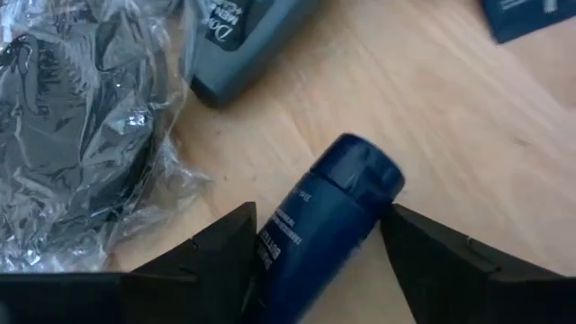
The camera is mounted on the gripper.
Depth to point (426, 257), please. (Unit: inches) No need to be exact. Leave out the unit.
3
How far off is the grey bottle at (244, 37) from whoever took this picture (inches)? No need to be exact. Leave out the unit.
4
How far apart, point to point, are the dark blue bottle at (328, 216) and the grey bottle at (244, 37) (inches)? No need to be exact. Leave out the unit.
3
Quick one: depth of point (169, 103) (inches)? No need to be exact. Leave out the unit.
5
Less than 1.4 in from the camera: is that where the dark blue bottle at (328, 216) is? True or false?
false
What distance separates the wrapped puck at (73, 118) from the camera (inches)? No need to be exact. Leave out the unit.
4
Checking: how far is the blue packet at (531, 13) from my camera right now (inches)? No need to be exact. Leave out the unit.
4
